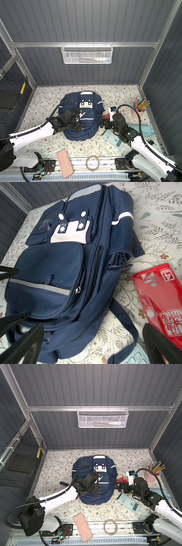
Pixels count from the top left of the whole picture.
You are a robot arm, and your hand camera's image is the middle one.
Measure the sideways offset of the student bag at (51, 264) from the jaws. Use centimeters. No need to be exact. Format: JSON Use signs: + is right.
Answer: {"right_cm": -10}
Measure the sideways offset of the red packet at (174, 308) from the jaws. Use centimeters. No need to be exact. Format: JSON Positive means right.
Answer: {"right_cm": 15}
